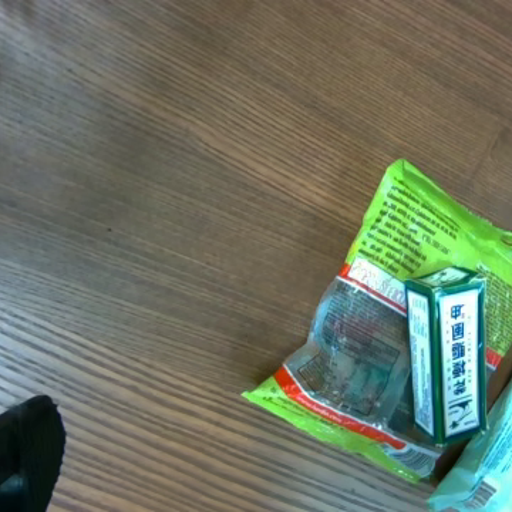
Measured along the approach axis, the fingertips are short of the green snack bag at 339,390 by 4.9 in.
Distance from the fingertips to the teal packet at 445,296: 6.4 in.
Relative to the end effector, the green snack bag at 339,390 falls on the right.
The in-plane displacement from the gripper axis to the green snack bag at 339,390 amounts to 1.0 in right and 4.1 in down.
